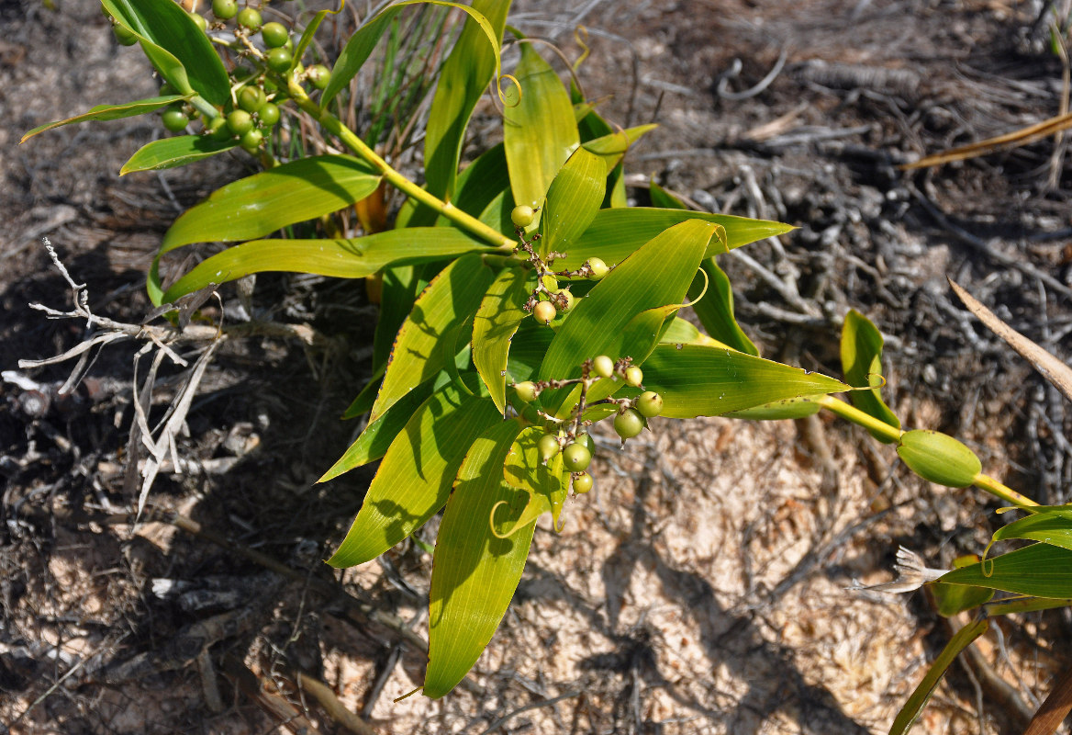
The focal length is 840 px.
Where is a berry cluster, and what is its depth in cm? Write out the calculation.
Pixel: (575, 424)
Edge pixels: (541, 455), (643, 374)
Size in the image = sqrt((643 - 541)**2 + (455 - 374)**2) = 130 px
Physical size ~ 3.0 cm
Depth = focal length * physical size / size in the image = 840 * 3.0 / 130 = 19.4 cm
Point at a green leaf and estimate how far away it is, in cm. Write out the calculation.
Pixel: (326, 256)
Edge pixels: (168, 288), (484, 243)
Size in the image = sqrt((484 - 168)**2 + (288 - 243)**2) = 319 px
Physical size ~ 9.1 cm
Depth = focal length * physical size / size in the image = 840 * 9.1 / 319 = 24.0 cm
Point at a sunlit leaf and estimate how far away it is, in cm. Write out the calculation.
Pixel: (474, 560)
Edge pixels: (441, 695), (504, 423)
Size in the image = sqrt((504 - 441)**2 + (695 - 423)**2) = 279 px
Physical size ~ 7.3 cm
Depth = focal length * physical size / size in the image = 840 * 7.3 / 279 = 22.0 cm
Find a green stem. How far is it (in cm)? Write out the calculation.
Pixel: (395, 175)
Edge pixels: (287, 84), (512, 248)
Size in the image = sqrt((512 - 287)**2 + (248 - 84)**2) = 278 px
Physical size ~ 8.3 cm
Depth = focal length * physical size / size in the image = 840 * 8.3 / 278 = 25.1 cm
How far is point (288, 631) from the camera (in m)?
0.306
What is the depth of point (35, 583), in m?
0.315
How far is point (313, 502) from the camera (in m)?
0.306
